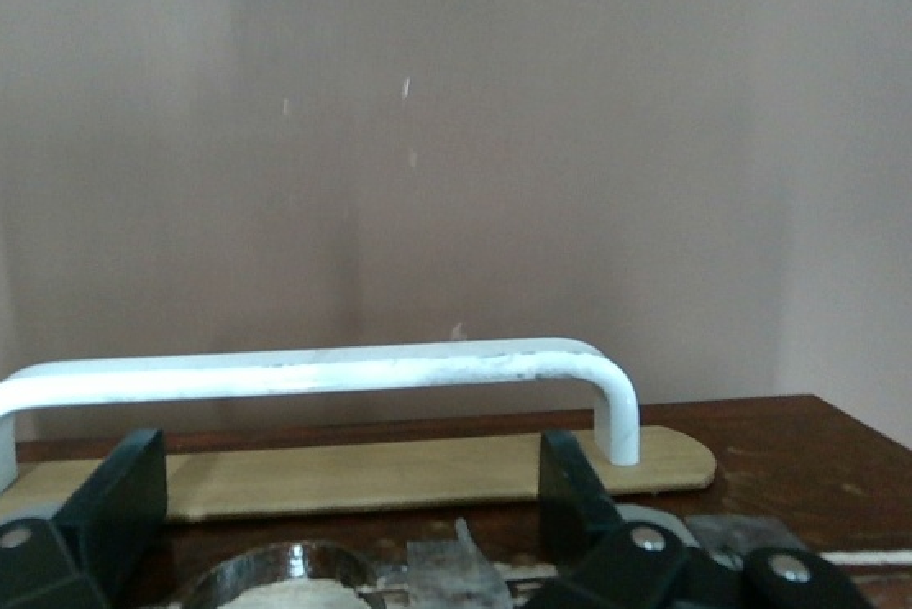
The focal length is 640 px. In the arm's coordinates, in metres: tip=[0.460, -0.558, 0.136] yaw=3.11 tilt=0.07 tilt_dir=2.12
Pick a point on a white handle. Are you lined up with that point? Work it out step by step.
White handle: at (136, 380)
Where the gripper would land: (352, 467)
Offset right in the picture ≈ -0.057 m
Offset up in the picture ≈ 0.023 m
Picture right, in the arm's axes = (cos(yaw), sin(yaw)) = (cos(3.11), sin(3.11)) = (-1.000, 0.032)
Picture up, in the arm's axes = (-sin(yaw), cos(yaw)) = (-0.032, -1.000)
Move = offset right × picture right + offset up × picture up = -0.057 × (-1.000, 0.032) + 0.023 × (-0.032, -1.000) = (0.056, -0.025) m
New position = tip + move = (0.460, -0.558) + (0.056, -0.025) = (0.516, -0.583) m
Distance to move = √(0.056² + (-0.025)²) = 0.061 m
Lined up (within 0.02 m)? 0.061 ≥ 0.02, so no
